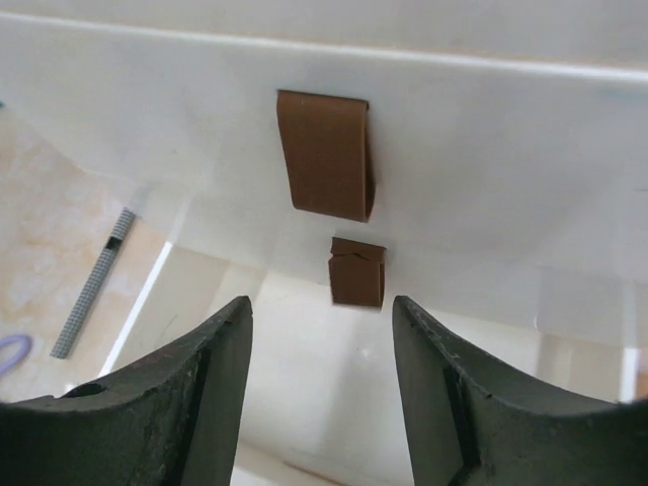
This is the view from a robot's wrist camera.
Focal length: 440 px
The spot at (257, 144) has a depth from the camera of 11.9 cm.
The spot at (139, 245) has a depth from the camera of 34.3 cm.
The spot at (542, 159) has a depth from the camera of 9.2 cm.
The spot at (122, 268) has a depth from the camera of 33.7 cm.
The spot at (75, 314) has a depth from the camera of 32.0 cm.
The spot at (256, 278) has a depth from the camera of 30.2 cm.
